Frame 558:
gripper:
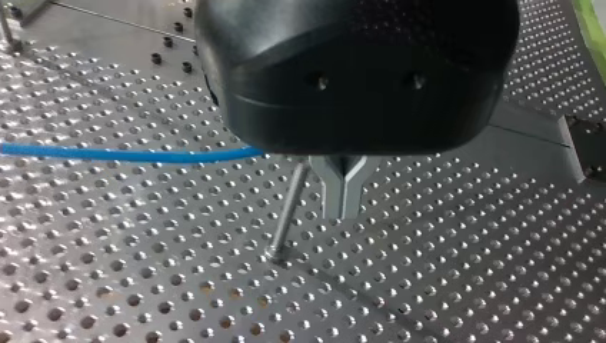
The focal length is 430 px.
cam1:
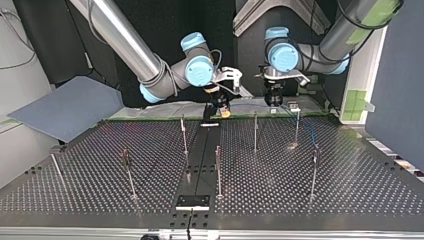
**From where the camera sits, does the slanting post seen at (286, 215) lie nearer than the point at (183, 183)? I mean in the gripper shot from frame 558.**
Yep

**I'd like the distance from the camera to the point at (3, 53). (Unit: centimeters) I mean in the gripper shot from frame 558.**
39.1cm

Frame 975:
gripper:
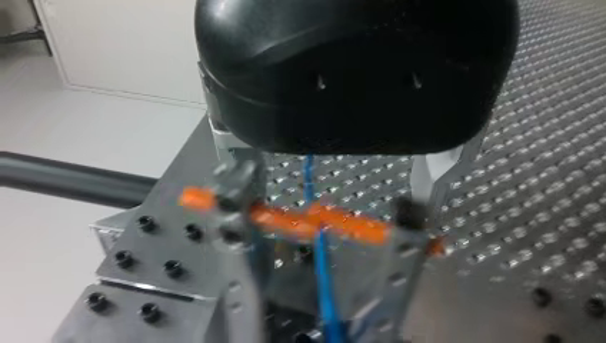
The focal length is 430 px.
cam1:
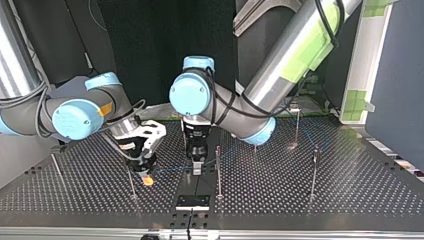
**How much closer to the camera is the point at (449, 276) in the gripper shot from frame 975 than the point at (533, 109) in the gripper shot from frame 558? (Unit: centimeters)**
24.5cm

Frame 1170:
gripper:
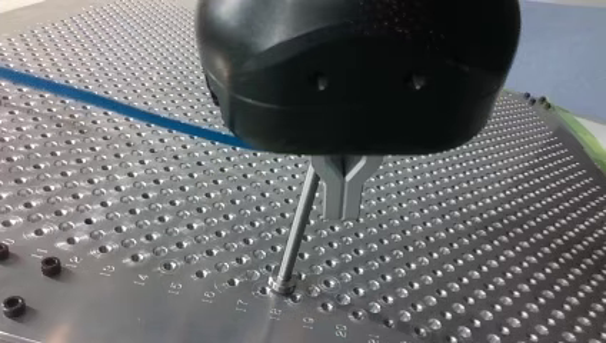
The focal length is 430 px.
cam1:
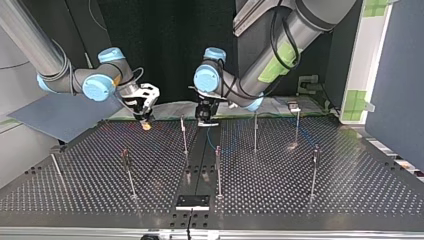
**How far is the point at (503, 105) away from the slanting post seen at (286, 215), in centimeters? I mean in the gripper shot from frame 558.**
34.5cm

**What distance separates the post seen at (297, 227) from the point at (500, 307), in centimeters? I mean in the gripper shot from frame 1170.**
16.6cm

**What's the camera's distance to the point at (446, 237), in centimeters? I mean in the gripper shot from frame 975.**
29.0cm

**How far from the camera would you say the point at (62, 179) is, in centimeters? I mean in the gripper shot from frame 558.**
32.3cm

